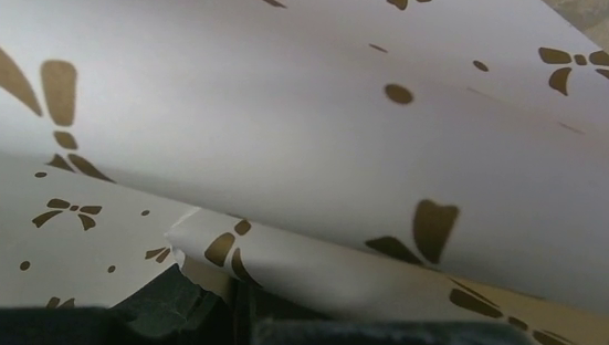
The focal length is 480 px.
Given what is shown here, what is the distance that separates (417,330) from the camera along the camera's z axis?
0.034 meters

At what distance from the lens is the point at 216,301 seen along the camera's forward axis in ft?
0.282

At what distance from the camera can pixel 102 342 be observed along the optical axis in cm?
3.6

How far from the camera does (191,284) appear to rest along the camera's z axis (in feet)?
0.292

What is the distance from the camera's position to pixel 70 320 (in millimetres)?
33

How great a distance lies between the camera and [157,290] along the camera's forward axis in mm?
87
